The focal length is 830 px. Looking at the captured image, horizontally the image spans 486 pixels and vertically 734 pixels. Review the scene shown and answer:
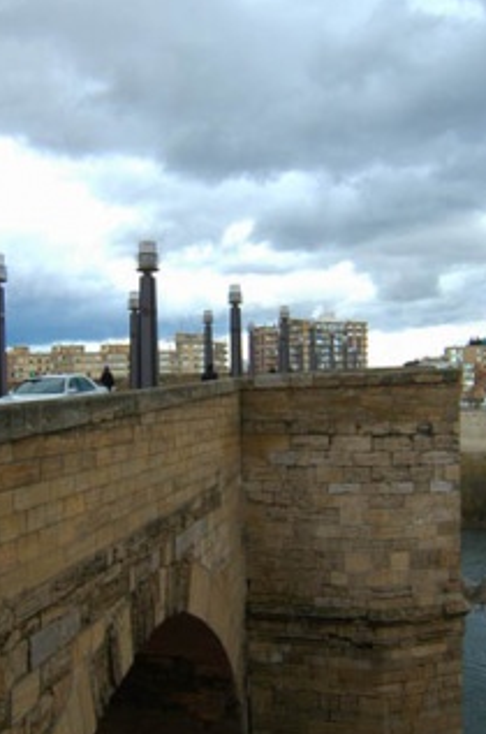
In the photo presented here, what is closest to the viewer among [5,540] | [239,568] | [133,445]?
[5,540]

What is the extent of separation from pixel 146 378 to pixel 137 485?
5844 mm

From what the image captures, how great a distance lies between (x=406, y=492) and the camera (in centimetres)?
1086

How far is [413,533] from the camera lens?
10.9 meters

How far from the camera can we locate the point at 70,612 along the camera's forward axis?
4.85 meters

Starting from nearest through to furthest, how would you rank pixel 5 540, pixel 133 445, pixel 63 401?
pixel 5 540
pixel 63 401
pixel 133 445

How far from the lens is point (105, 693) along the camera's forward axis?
17.9ft

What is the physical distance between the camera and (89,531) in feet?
17.1

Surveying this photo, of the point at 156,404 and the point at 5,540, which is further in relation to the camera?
the point at 156,404

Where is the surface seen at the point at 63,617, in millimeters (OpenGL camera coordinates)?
(-1040, -1451, -4716)

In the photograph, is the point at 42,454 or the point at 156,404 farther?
the point at 156,404

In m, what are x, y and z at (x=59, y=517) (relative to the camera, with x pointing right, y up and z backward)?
(-1.06, -0.87, -4.70)

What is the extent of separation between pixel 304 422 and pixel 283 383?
0.58 meters

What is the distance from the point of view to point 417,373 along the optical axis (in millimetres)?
10975

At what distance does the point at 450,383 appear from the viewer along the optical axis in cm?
1113

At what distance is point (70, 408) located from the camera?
4.88 meters

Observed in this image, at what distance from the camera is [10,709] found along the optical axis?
4002mm

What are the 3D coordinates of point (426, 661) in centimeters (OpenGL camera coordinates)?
(240, -388, -1103)

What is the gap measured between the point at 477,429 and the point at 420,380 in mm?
64435

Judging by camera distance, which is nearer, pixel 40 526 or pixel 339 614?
pixel 40 526

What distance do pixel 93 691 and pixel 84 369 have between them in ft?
118

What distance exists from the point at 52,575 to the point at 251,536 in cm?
659

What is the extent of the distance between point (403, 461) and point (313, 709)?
3.48 metres
